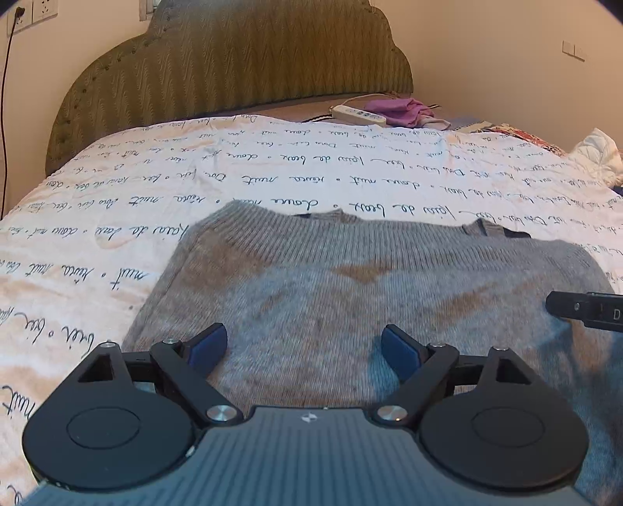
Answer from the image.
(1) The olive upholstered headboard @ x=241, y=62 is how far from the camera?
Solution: roughly 83.0 centimeters
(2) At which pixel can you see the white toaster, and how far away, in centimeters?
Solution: no white toaster visible
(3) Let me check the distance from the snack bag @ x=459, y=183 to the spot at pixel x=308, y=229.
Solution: not visible
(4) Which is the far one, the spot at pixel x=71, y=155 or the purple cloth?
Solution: the purple cloth
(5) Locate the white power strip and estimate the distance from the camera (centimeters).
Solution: x=358, y=115, 78.2 centimeters
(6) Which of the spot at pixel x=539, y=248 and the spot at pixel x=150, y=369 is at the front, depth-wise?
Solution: the spot at pixel x=150, y=369
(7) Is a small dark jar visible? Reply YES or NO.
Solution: NO
